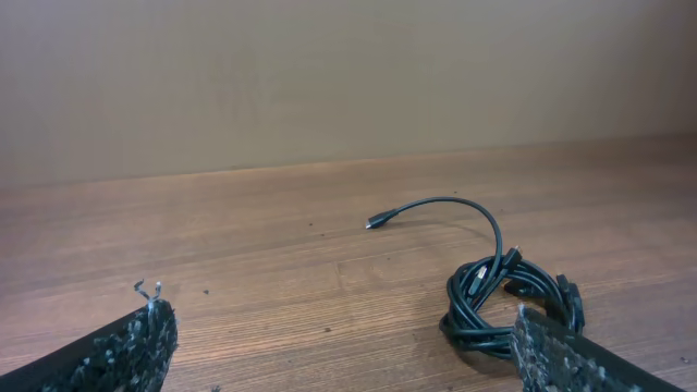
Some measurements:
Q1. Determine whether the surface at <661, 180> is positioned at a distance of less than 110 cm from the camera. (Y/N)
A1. Y

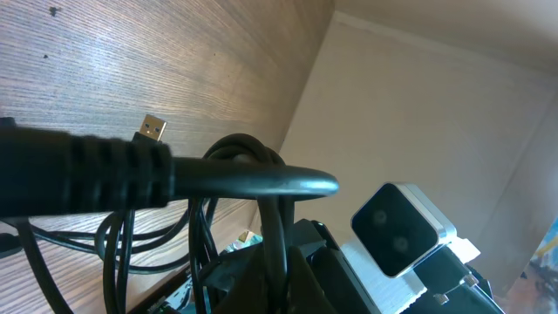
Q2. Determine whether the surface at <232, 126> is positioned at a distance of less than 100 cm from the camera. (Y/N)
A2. Y

